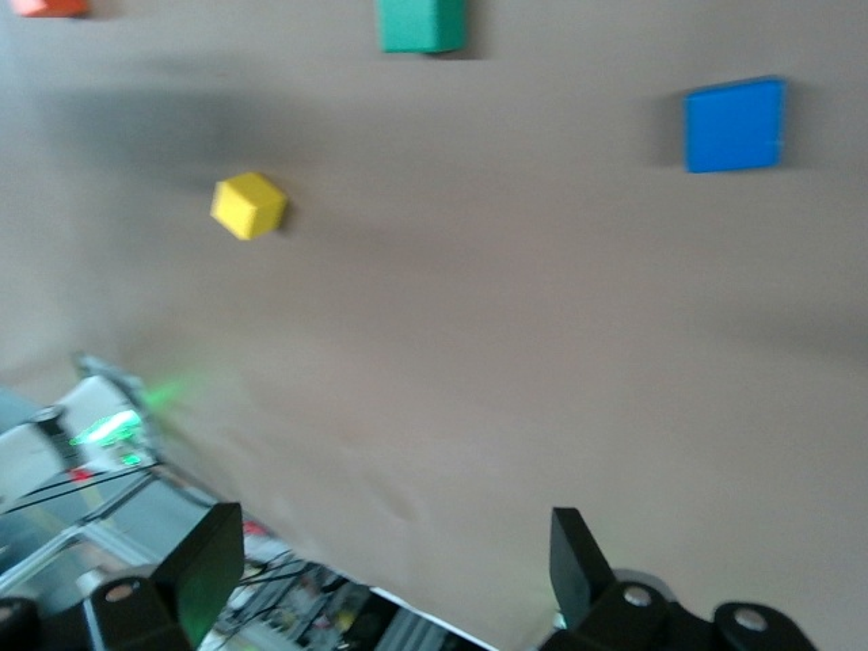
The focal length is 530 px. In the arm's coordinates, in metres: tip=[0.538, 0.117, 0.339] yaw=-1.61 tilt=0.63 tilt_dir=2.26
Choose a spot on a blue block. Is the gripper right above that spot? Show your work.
Blue block: at (734, 121)
Going straight down, the gripper lands at: (619, 216)
Gap right in the picture: about 0.066 m
Gap up in the picture: about 0.084 m
Picture right, in the arm's axes = (cos(yaw), sin(yaw)) = (cos(-1.61), sin(-1.61)) = (-0.039, -0.999)
Picture up, in the arm's axes = (-sin(yaw), cos(yaw)) = (0.999, -0.039)
Move = gap right * picture right + gap up * picture up = 0.066 * (-0.039, -0.999) + 0.084 * (0.999, -0.039) = (0.081, -0.069) m
Target = tip + move = (0.538, 0.117) + (0.081, -0.069) = (0.619, 0.048) m
Distance to move = sqrt(0.081^2 + (-0.069)^2) = 0.106 m
Lined up (within 0.02 m)? 0.106 >= 0.02, so no
